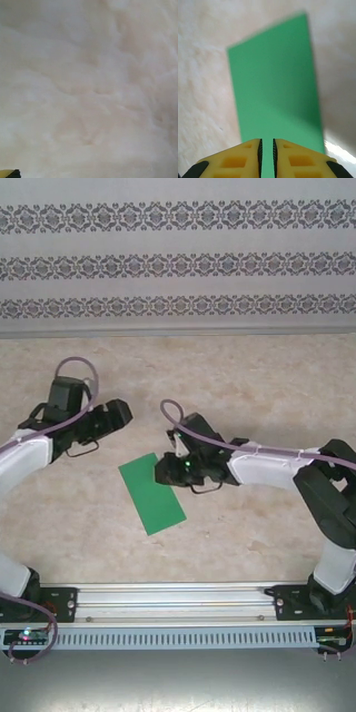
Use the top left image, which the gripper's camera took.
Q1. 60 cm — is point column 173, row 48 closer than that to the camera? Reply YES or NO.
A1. YES

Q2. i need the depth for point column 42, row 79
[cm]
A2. 19.2 cm

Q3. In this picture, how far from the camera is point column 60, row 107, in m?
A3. 0.197 m

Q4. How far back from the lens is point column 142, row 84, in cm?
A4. 24.2 cm

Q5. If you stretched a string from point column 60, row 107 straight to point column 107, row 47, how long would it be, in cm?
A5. 7.1 cm

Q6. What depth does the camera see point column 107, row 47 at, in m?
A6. 0.225 m

